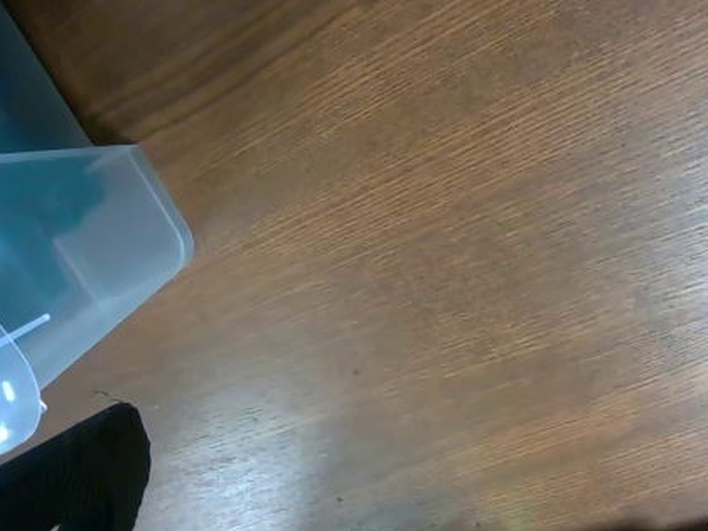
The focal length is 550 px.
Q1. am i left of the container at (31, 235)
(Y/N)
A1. N.

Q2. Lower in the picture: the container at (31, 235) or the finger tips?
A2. The finger tips.

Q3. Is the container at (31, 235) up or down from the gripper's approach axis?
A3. Down.

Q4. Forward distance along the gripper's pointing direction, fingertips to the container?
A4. 14.6 centimeters.

